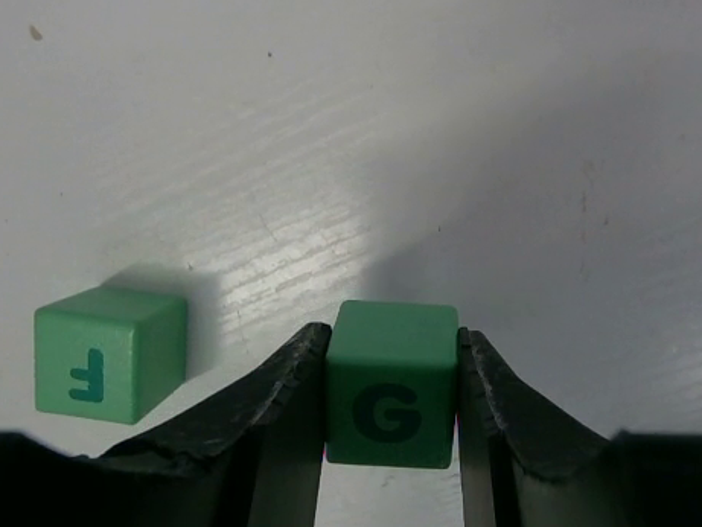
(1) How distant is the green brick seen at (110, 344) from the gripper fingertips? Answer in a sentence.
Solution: Measured from the fingertips, the green brick seen at (110, 344) is 7.5 cm away.
